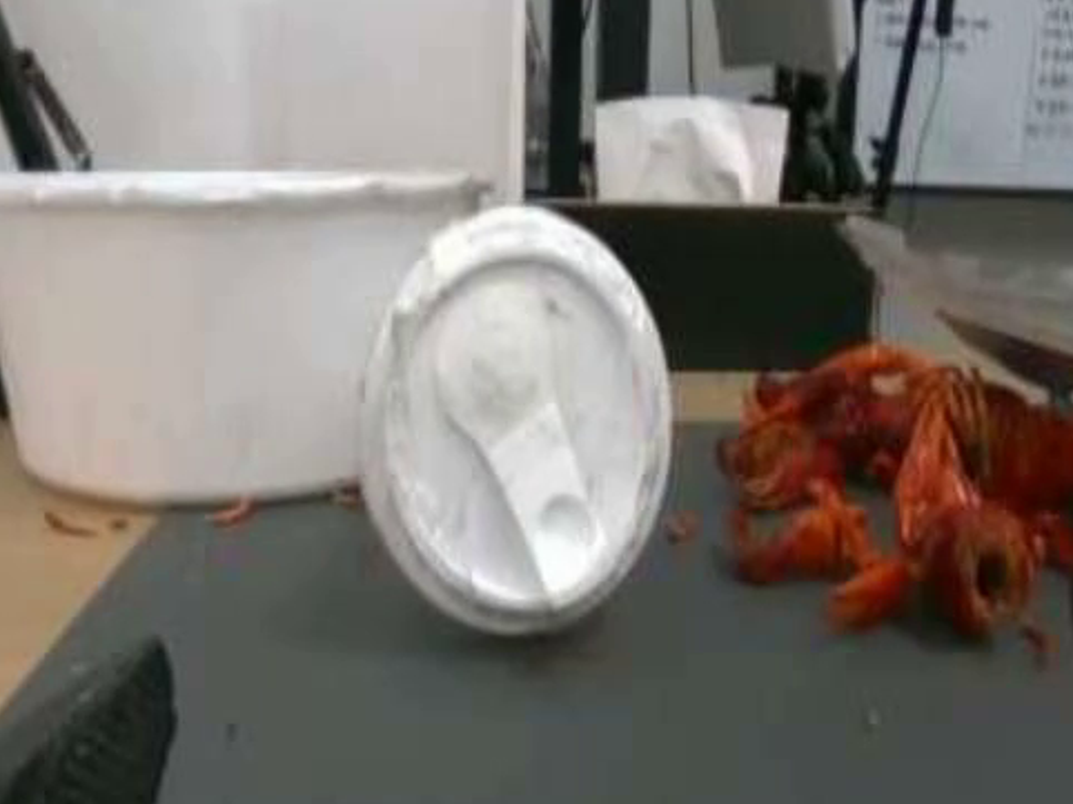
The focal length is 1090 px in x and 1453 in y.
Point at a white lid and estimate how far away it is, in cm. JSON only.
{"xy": [515, 390], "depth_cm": 28.4}
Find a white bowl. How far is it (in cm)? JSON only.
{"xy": [188, 319], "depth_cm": 37.9}
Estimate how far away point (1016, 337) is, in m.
0.402
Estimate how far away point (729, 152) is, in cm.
70.7
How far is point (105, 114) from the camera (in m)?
0.729
